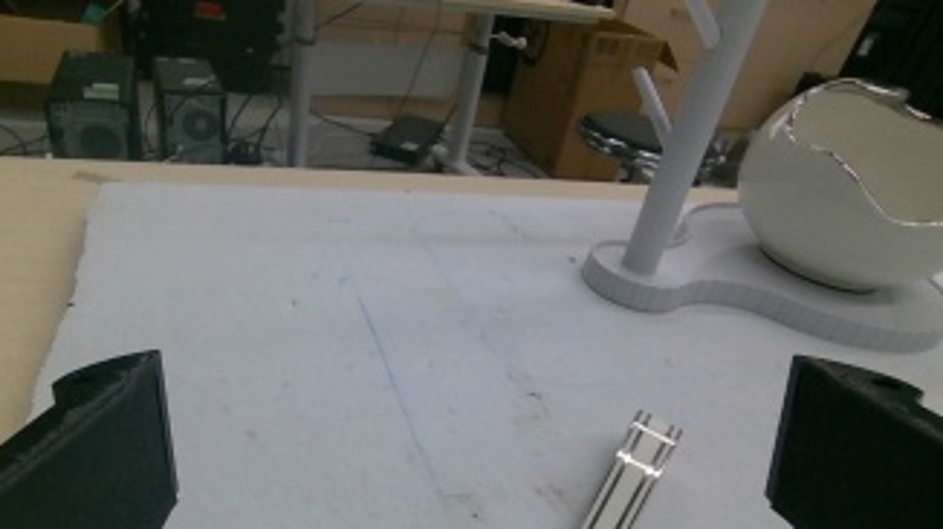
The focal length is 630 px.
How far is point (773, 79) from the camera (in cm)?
273.9
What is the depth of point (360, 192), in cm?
42.0
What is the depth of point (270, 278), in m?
0.319
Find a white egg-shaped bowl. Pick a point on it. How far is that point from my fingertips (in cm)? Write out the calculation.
Where the fingertips would meet: pixel (461, 385), depth: about 11.4 cm
White egg-shaped bowl: pixel (848, 221), depth: about 34.0 cm
Forward = object depth - fingertip depth = 34.0 - 11.4 = 22.6 cm
Right of the fingertips: about 23.1 cm
Down from the fingertips: about -7.5 cm
Total distance = sqrt(forward^2 + right^2 + down^2) = sqrt(22.6^2 + 23.1^2 + (-7.5)^2) = 33.2 cm
